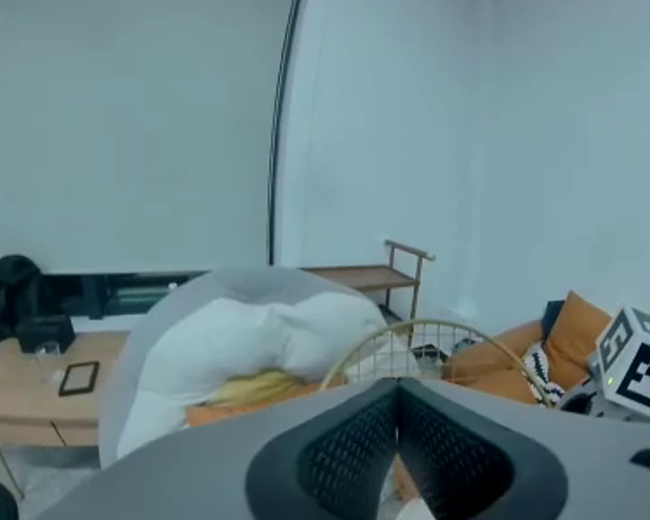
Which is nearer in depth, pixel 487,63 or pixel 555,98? Pixel 555,98, I think.
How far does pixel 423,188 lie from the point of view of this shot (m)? Estimated at 1.375 m.
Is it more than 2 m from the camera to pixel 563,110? nope
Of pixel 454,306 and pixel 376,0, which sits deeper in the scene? Pixel 454,306 is the more distant one.
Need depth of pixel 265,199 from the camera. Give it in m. 1.326 m.
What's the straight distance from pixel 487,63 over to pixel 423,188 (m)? I'd say 0.965 m.
